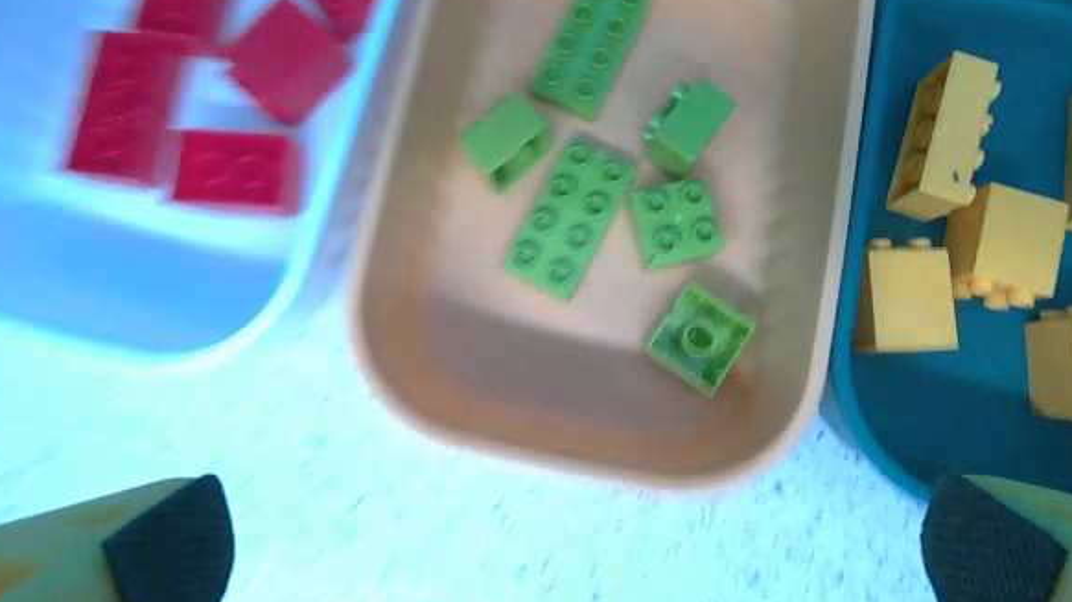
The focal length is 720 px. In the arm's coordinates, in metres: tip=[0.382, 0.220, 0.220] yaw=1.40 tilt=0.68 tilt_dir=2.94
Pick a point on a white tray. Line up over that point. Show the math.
White tray: at (159, 293)
Where the gripper would land: (564, 452)
Gap right in the image ≈ -0.172 m
Gap up in the image ≈ 0.063 m
Image right, in the arm's axes = (cos(yaw), sin(yaw)) = (cos(1.40), sin(1.40)) = (0.170, 0.985)
Image up, in the arm's axes = (-sin(yaw), cos(yaw)) = (-0.985, 0.170)
Move = gap right × image right + gap up × image up = -0.172 × (0.170, 0.985) + 0.063 × (-0.985, 0.170) = (-0.091, -0.159) m
Goal = tip + move = (0.382, 0.220) + (-0.091, -0.159) = (0.291, 0.061) m
Length of the move = √((-0.091)² + (-0.159)²) = 0.183 m
Lined up to begin with (within 0.02 m)? 0.183 ≥ 0.02, so no
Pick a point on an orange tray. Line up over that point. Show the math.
Orange tray: at (529, 407)
Where the gripper would land: (564, 452)
Gap right in the image ≈ -0.015 m
Gap up in the image ≈ 0.015 m
Image right, in the arm's axes = (cos(yaw), sin(yaw)) = (cos(1.40), sin(1.40)) = (0.170, 0.985)
Image up, in the arm's axes = (-sin(yaw), cos(yaw)) = (-0.985, 0.170)
Move = gap right × image right + gap up × image up = -0.015 × (0.170, 0.985) + 0.015 × (-0.985, 0.170) = (-0.017, -0.012) m
Goal = tip + move = (0.382, 0.220) + (-0.017, -0.012) = (0.365, 0.208) m
Length of the move = √((-0.017)² + (-0.012)²) = 0.021 m
Lined up to begin with (within 0.02 m)? 0.021 ≥ 0.02, so no
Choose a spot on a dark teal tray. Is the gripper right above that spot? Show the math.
Dark teal tray: at (896, 424)
Where the gripper would land: (564, 452)
Gap right in the image ≈ 0.137 m
Gap up in the image ≈ 0.005 m
Image right, in the arm's axes = (cos(yaw), sin(yaw)) = (cos(1.40), sin(1.40)) = (0.170, 0.985)
Image up, in the arm's axes = (-sin(yaw), cos(yaw)) = (-0.985, 0.170)
Move = gap right × image right + gap up × image up = 0.137 × (0.170, 0.985) + 0.005 × (-0.985, 0.170) = (0.018, 0.136) m
Goal = tip + move = (0.382, 0.220) + (0.018, 0.136) = (0.400, 0.356) m
Length of the move = √(0.018² + 0.136²) = 0.137 m
Lined up (within 0.02 m)? 0.137 ≥ 0.02, so no
